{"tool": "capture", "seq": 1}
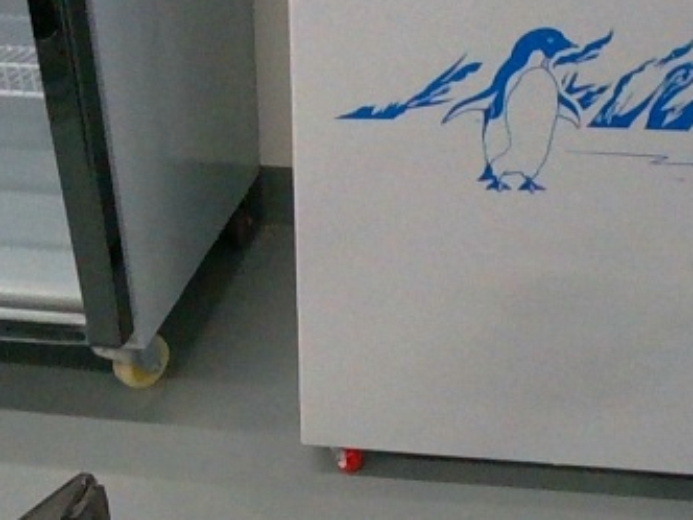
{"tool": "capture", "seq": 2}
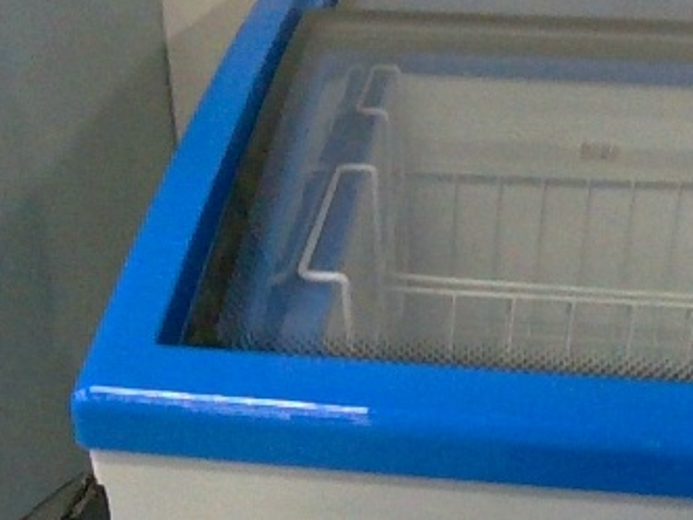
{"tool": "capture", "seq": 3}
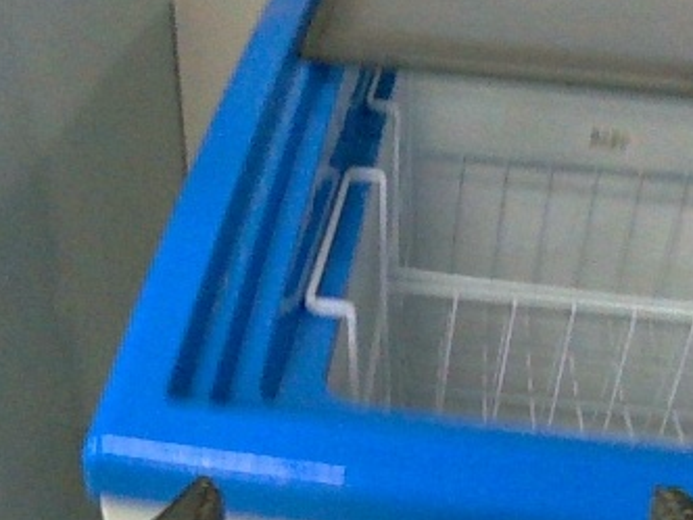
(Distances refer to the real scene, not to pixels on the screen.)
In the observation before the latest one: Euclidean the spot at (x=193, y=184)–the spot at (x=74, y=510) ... 23.9 centimeters
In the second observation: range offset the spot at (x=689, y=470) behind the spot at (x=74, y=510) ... 13.9 centimeters
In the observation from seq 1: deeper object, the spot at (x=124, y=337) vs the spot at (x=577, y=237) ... the spot at (x=124, y=337)
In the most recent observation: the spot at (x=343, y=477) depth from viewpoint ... 23.4 centimeters
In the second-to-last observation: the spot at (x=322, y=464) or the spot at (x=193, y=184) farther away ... the spot at (x=193, y=184)
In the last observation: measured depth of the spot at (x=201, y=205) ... 31.1 centimeters
